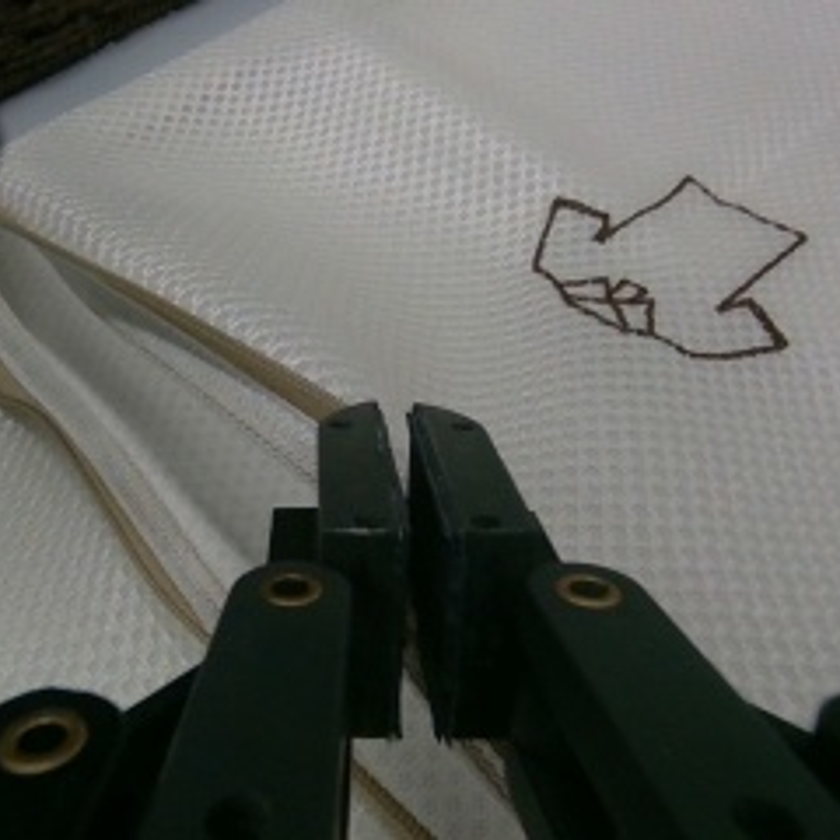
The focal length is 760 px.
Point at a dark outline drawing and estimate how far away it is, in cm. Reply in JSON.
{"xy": [666, 278], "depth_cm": 17.5}
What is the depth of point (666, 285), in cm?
17.4
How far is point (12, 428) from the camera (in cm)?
16.5
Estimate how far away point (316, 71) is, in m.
0.228
